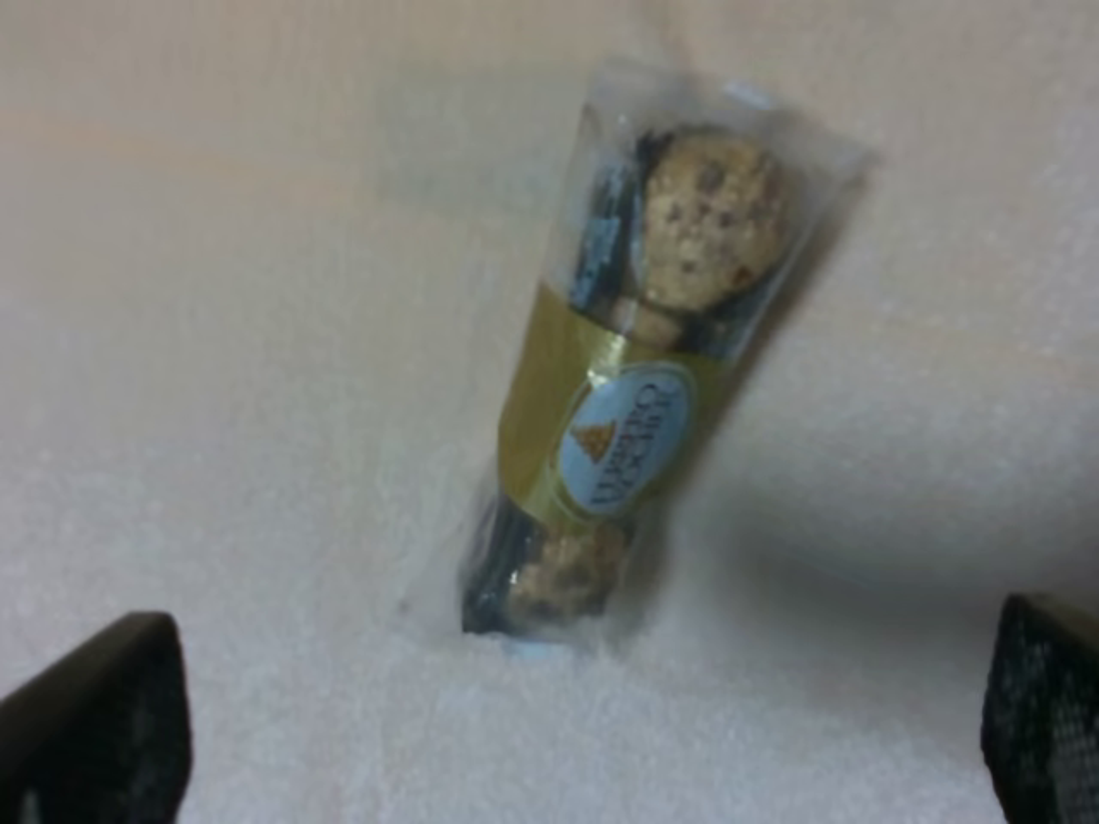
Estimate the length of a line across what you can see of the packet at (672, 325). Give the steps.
True span: about 11.9 cm
Opposite edges: (592, 626), (735, 90)
Span in pixels = sqrt((735 - 592)^2 + (626 - 90)^2) = 555 px
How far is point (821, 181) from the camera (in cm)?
22.0
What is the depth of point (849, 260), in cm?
22.5
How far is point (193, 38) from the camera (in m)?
0.228
